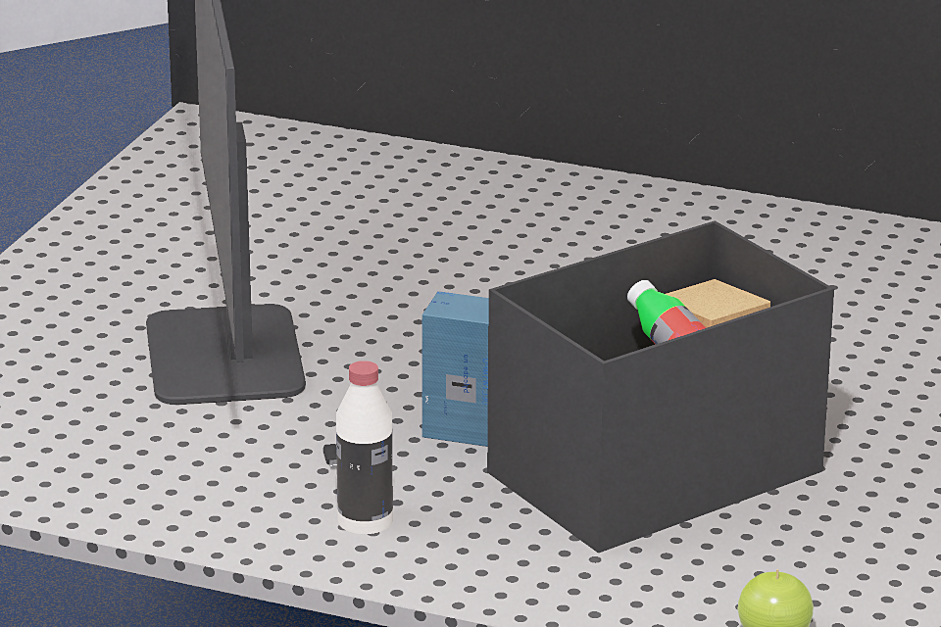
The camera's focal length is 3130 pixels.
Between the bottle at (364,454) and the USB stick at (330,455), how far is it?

0.18 m

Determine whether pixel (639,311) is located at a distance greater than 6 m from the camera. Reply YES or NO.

NO

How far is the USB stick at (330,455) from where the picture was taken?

3.37 m

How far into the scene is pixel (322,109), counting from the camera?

4.18 m

